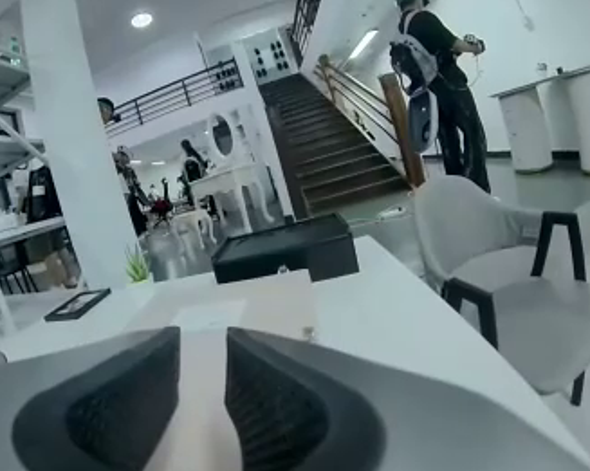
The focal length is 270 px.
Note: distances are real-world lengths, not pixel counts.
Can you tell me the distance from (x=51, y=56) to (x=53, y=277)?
2.542 metres

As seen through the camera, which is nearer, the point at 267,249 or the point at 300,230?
the point at 267,249

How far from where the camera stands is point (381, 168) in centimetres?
370.9

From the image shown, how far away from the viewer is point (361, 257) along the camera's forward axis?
556mm

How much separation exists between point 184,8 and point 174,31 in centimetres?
63.3

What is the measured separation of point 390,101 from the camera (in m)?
2.963

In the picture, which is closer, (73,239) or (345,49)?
(73,239)

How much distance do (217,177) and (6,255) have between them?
2.941m

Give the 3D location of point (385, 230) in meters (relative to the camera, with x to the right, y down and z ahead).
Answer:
(0.736, -0.036, 2.314)

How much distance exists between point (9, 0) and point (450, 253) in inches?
111.05

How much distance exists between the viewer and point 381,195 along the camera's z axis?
351.8 centimetres

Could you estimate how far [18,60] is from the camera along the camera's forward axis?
2.483 feet

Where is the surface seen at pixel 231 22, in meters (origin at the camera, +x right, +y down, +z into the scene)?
(-1.214, -5.187, 5.371)

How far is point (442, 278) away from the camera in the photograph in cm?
67.9

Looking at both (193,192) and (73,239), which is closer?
(73,239)

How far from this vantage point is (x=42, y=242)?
2.276m

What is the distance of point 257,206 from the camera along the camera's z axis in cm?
350.0
